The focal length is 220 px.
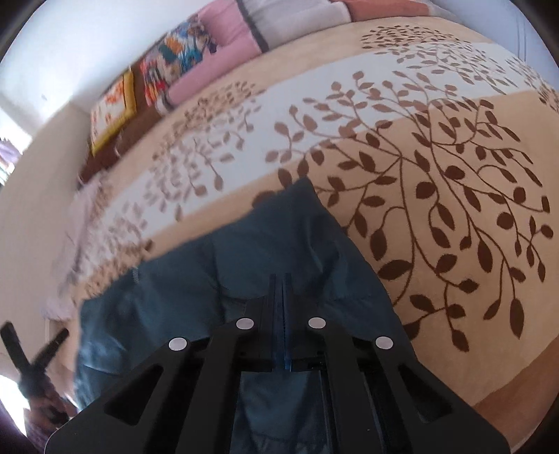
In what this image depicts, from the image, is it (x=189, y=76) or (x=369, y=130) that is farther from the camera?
(x=189, y=76)

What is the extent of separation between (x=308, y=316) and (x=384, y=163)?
7.58 inches

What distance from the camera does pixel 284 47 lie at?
49.6 centimetres

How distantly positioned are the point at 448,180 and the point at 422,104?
13.4 centimetres

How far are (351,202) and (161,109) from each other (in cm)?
77.5

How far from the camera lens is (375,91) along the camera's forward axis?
0.847 feet

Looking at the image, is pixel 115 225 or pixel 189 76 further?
pixel 189 76

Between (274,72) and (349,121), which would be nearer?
(349,121)

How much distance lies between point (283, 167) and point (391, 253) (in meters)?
0.167

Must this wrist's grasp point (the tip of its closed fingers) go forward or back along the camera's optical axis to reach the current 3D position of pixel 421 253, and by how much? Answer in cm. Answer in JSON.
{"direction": "forward", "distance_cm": 2.9}

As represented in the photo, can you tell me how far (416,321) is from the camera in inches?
5.41

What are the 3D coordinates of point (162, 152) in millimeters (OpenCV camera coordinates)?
(-306, -198, 487)

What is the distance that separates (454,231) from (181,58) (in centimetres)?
94.0

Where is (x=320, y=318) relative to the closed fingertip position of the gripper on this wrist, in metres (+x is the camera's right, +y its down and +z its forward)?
(0.016, 0.000, -0.050)

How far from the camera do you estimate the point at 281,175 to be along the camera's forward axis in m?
0.263

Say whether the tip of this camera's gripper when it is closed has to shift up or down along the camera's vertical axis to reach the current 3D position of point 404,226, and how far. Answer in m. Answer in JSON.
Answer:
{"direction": "up", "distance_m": 0.038}

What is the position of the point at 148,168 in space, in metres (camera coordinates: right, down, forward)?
(-0.349, -0.158, 0.488)

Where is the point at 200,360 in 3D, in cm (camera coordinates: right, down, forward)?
(-2.7, 4.7, 6.2)

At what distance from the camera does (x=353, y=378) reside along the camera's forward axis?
48 mm

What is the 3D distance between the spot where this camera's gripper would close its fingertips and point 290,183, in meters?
0.151

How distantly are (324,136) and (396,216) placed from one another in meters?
0.143

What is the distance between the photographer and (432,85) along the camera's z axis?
21.8 cm

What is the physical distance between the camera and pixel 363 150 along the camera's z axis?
224 mm

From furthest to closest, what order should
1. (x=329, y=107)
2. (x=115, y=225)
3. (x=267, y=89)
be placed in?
(x=115, y=225) > (x=267, y=89) > (x=329, y=107)

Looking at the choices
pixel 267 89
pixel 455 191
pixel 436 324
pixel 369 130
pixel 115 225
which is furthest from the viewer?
pixel 115 225

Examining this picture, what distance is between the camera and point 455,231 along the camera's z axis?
0.487ft

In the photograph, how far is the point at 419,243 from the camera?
162 mm
